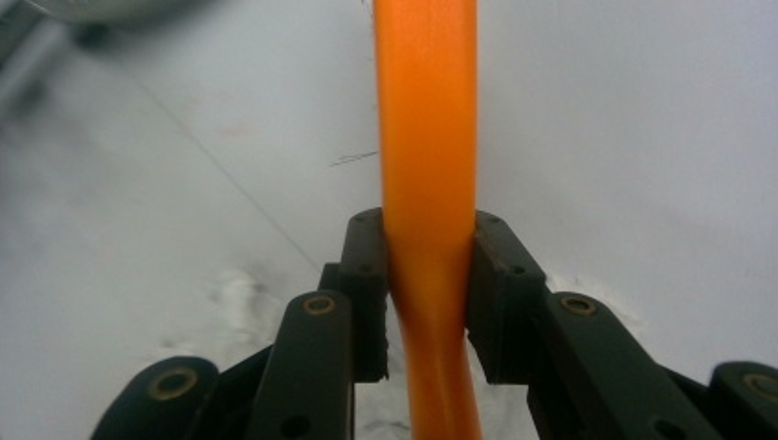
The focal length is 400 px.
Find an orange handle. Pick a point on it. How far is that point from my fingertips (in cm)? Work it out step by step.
Where the fingertips would meet: at (419, 250), depth ≈ 11.2 cm
Orange handle: at (424, 28), depth ≈ 7.9 cm
Ahead = object depth - fingertip depth = 7.9 - 11.2 = -3.3 cm
Right of the fingertips ≈ -0.2 cm
Down from the fingertips ≈ -4.7 cm
Distance = √(ahead² + right² + down²) = √((-3.3)² + (-0.2)² + (-4.7)²) = 5.7 cm
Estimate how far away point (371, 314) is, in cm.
7.8
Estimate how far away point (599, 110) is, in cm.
16.7
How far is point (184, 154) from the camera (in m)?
0.228
